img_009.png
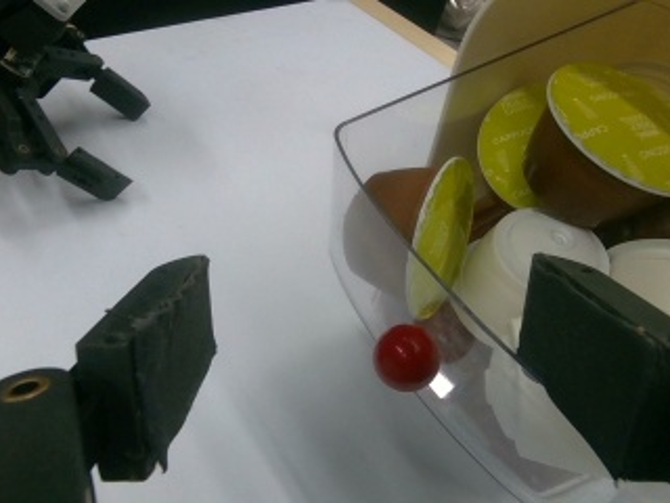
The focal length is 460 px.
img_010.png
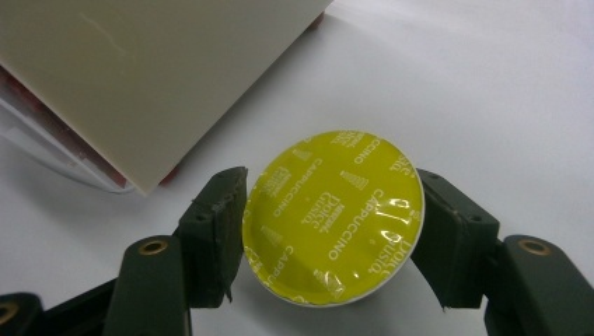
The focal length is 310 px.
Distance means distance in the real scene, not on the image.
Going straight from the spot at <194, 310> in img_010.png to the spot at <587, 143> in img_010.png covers 19.2 centimetres.
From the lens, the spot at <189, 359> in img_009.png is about 8.1 centimetres away.
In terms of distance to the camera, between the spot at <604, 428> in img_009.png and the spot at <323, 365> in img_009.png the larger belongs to the spot at <323, 365> in img_009.png.
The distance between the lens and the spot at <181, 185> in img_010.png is 13.8 centimetres.
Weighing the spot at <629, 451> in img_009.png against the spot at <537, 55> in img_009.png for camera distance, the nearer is the spot at <629, 451> in img_009.png.
